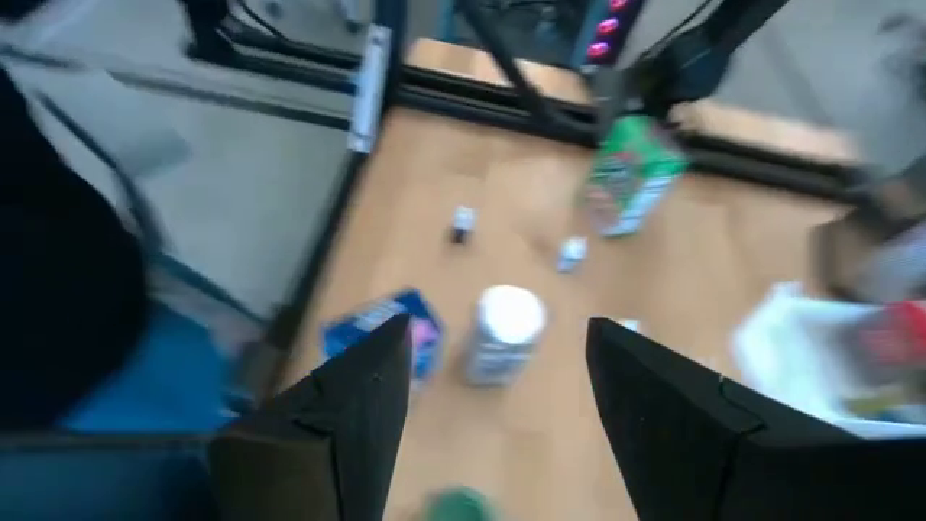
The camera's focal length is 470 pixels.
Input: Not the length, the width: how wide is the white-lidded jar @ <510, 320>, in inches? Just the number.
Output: 2.0
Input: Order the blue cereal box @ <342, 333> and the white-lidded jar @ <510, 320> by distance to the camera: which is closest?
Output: blue cereal box
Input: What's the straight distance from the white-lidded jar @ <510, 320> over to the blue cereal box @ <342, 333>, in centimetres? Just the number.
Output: 12.4
